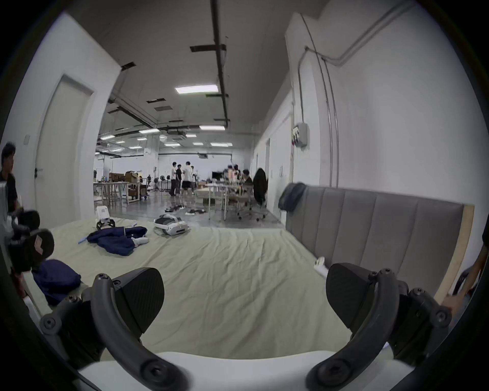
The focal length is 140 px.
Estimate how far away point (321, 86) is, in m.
1.60
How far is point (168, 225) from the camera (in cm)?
88.0
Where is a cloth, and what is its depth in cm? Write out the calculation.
Location: (293, 193)
Edges: (283, 210), (298, 182)
Span in the image = √((298 − 283)² + (210 − 182)²) = 32 px
True span ≈ 22.1 cm
Depth = focal length × true span ÷ span in the image = 140 × 22.1 ÷ 32 = 96.7 cm
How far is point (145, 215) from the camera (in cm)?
298.4
